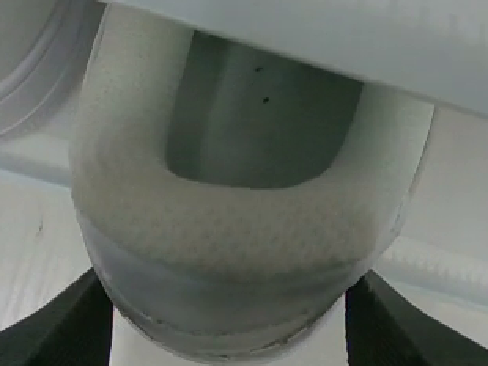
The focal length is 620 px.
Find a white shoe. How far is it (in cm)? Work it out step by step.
Location: (225, 222)
Endpoints: (70, 154), (381, 251)
Span in pixels = √((381 - 70)² + (251 - 154)²) = 326 px
Physical span ≈ 5.4 cm
Distance from the camera = focal length · physical span / span in pixels = 620 · 5.4 / 326 = 10.3 cm
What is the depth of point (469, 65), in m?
0.075
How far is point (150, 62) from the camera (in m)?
0.104
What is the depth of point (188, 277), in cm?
9.5
